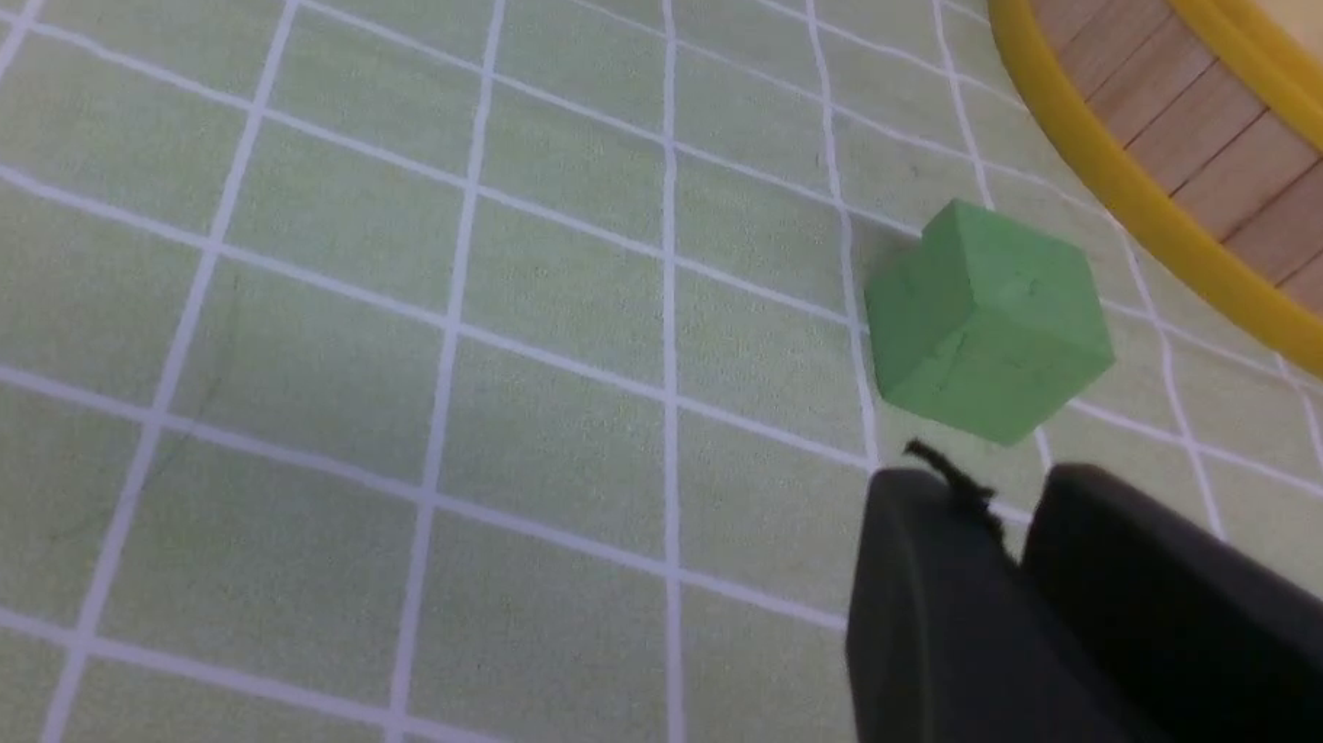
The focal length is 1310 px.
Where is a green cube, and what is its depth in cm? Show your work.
Location: (986, 321)
Opposite edges: (870, 278), (1101, 373)
Size in the image = √((1101 − 870)² + (373 − 278)²) = 250 px
Physical size ≈ 5.4 cm
Depth = focal length × physical size / size in the image = 1310 × 5.4 / 250 = 28.3 cm
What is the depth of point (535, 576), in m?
0.228
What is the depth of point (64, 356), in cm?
21.9
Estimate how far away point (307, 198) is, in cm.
26.4
